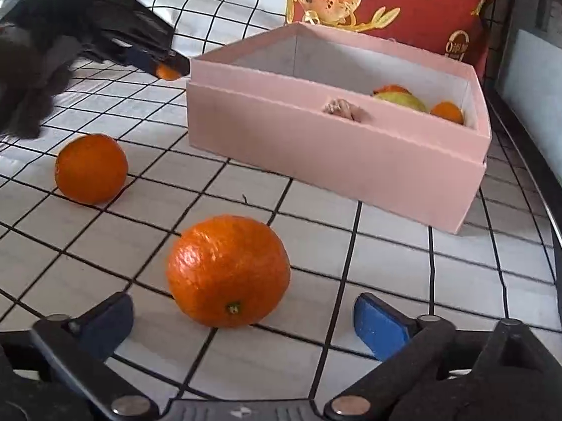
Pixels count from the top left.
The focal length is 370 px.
Find the true width of the large orange at pixel (227, 264). Report lengths in m. Just the number.
=> 0.046
The large orange at pixel (227, 264) and the pink box: which one is nearer to the camera?
=> large orange
Not the pixel distance, the real one: how far is the pink box at pixel (257, 96) from the large orange at pixel (227, 264)? Report lengths in m. Just the number.
=> 0.133
